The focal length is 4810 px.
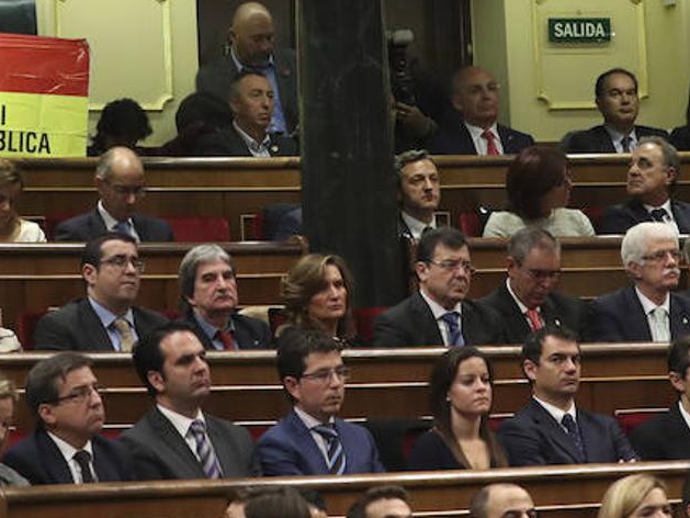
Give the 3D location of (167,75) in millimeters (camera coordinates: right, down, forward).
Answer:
(-650, -672, 17591)

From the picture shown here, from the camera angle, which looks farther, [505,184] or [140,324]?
[505,184]

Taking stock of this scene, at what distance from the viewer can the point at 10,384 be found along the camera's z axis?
856 centimetres

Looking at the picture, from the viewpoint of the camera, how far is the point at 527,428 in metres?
10.2

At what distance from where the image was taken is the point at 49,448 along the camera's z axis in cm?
888

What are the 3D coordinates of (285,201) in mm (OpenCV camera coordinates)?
(-179, -174, 14531)

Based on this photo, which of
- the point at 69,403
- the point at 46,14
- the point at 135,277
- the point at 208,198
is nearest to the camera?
the point at 69,403

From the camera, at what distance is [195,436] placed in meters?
9.37

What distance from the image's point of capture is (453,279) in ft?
37.4

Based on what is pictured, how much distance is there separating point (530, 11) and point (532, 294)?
687 centimetres

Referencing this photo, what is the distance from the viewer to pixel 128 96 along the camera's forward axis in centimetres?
1745

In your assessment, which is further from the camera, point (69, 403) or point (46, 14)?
point (46, 14)

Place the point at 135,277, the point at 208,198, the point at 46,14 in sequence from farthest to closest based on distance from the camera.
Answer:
1. the point at 46,14
2. the point at 208,198
3. the point at 135,277

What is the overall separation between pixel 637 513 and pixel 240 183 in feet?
19.5

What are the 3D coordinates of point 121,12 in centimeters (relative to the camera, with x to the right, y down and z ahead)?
(-81, -90, 1748)

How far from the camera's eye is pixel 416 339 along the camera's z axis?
11439 millimetres

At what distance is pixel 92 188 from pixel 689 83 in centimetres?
427

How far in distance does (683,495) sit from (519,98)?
899 cm

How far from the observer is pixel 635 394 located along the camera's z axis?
11.4 meters

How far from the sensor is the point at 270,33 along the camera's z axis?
15206 mm

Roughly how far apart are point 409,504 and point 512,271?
255cm

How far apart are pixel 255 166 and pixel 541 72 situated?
3987 millimetres

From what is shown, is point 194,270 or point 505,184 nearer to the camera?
point 194,270
